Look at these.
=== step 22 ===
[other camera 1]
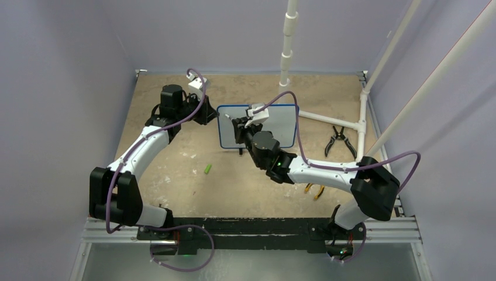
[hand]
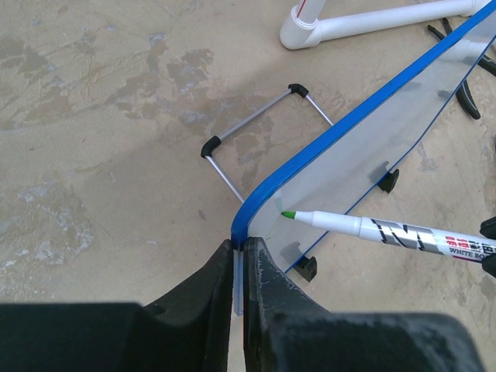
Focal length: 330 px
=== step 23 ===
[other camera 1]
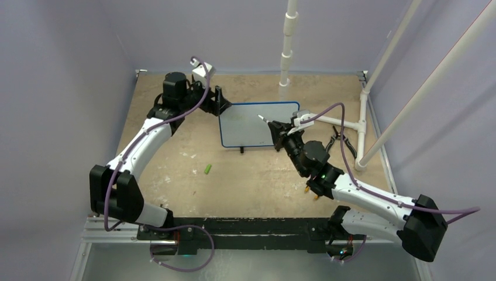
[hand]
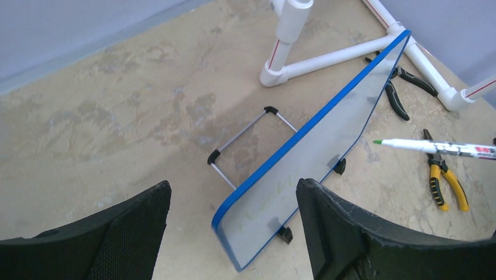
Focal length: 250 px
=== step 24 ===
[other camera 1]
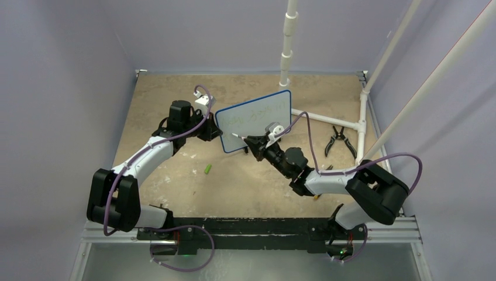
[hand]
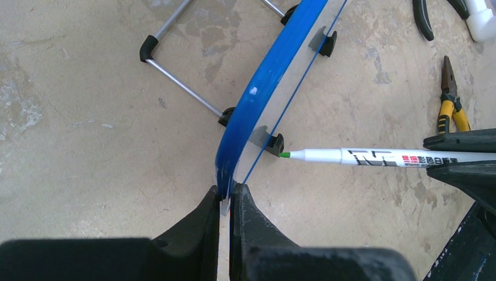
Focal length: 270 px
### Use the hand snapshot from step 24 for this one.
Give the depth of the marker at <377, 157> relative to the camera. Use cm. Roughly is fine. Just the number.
15

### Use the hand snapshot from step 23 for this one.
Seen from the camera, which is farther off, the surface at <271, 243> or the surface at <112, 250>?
surface at <271, 243>

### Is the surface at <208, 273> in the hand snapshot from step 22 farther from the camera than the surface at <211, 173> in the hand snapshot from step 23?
No.

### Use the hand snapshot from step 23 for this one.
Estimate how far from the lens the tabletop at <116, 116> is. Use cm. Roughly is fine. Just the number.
39

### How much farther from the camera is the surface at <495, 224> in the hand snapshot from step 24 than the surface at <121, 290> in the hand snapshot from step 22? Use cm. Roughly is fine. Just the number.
11

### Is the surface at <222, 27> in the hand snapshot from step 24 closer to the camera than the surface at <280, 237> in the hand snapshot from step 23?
Yes.

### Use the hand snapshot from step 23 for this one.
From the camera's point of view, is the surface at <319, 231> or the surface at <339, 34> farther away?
surface at <339, 34>

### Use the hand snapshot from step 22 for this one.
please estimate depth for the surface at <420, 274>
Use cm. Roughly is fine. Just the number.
37

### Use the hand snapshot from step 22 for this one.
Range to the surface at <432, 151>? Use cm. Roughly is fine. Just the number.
43

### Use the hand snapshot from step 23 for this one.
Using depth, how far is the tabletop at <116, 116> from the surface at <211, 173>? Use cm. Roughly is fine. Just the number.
17

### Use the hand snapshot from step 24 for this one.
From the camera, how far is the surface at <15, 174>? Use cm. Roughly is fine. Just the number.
21

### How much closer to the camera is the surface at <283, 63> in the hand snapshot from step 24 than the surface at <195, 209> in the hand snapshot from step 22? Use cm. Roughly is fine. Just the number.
23

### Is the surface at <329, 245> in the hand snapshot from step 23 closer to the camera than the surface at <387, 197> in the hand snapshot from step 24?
Yes.

